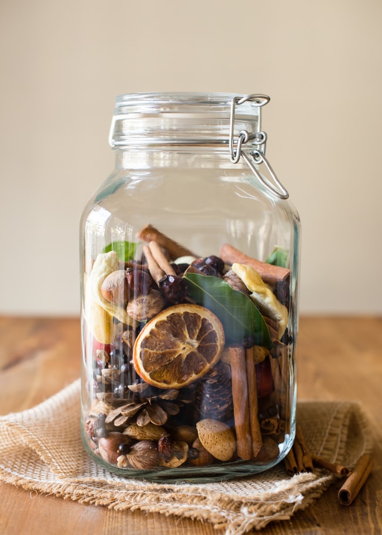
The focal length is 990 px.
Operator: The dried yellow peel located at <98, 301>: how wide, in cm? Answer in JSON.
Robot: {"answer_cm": 2.4}
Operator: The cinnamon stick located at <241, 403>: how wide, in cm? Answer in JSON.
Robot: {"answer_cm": 0.9}
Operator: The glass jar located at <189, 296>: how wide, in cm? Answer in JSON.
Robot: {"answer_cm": 13.7}
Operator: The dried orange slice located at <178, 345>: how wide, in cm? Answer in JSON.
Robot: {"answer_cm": 6.0}
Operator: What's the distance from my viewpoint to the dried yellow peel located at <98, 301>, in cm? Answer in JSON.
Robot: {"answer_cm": 64.3}
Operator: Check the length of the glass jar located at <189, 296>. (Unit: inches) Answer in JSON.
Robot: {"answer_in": 9.8}
